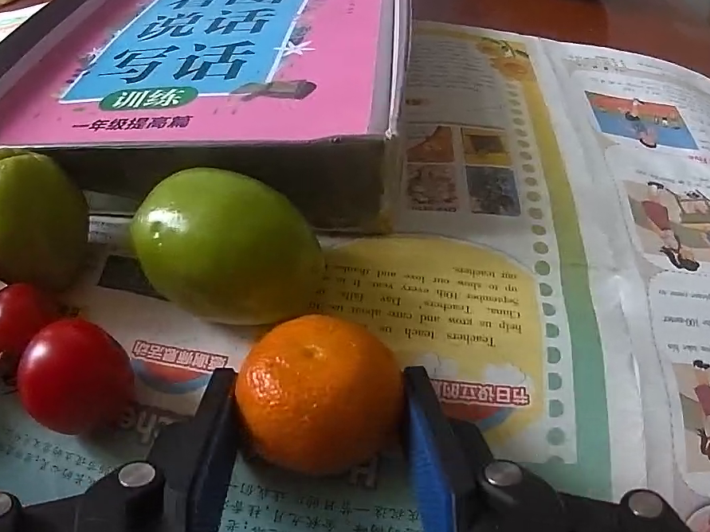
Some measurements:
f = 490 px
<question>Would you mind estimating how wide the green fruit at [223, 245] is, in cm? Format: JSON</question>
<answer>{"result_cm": 5.3}</answer>
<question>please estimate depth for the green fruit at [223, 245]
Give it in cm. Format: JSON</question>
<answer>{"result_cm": 11.7}</answer>
